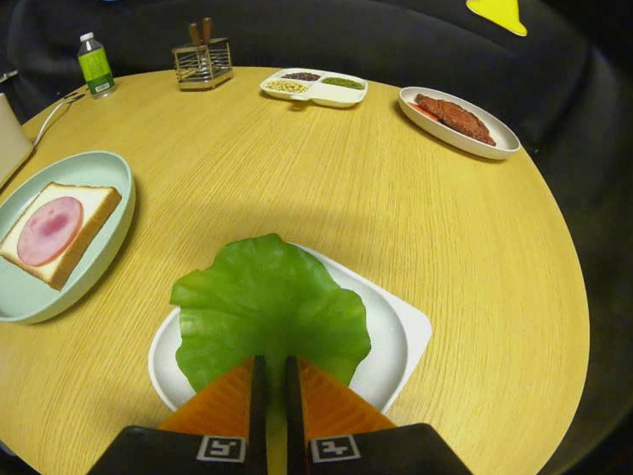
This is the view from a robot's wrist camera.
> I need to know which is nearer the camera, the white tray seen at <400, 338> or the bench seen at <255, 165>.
In the comparison between the white tray seen at <400, 338> and the bench seen at <255, 165>, the closer to the camera is the white tray.
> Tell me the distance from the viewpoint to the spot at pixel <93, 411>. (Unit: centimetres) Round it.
The spot at pixel <93, 411> sits 11 centimeters from the camera.
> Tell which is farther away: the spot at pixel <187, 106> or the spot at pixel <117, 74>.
Of the spot at pixel <187, 106> and the spot at pixel <117, 74>, the one sitting further away is the spot at pixel <117, 74>.
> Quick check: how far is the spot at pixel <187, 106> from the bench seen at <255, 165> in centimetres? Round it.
Straight-line distance, the spot at pixel <187, 106> to the bench seen at <255, 165>: 22 centimeters.
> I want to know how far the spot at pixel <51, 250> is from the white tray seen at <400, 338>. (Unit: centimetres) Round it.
The Euclidean distance from the spot at pixel <51, 250> to the white tray seen at <400, 338> measures 27 centimeters.
